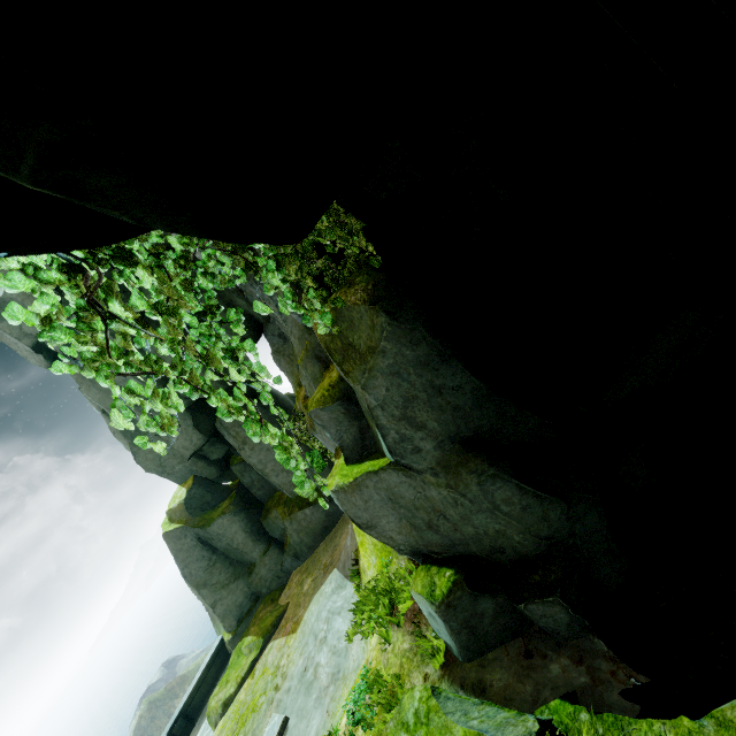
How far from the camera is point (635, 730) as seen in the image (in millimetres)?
3359

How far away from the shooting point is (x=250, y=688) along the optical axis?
457 inches

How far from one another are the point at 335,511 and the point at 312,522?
1.08 m

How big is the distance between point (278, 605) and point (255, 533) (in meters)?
3.28

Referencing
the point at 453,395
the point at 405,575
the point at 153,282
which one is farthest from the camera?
the point at 405,575

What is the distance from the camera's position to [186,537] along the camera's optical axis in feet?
53.4

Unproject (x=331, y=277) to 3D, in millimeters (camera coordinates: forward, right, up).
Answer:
(5617, -553, 1378)

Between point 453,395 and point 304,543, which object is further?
point 304,543

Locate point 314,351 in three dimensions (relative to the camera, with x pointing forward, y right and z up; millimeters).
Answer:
(7023, -1021, 318)

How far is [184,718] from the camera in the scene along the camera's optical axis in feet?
49.1

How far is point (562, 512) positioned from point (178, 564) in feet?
56.0

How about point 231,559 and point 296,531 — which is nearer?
point 296,531

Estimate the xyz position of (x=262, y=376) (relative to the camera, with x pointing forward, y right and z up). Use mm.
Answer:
(4020, -1149, -94)

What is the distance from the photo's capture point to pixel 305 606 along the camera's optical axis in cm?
1226

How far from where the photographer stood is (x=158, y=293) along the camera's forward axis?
3.34 meters

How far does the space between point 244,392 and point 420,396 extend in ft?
7.12

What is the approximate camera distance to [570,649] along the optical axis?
4.43 metres

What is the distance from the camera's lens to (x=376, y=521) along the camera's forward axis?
5.55 m

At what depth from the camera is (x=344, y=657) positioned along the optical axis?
876 cm

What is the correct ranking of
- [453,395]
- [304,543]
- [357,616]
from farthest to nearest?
[304,543]
[357,616]
[453,395]

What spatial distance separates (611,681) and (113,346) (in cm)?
592

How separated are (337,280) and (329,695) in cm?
905
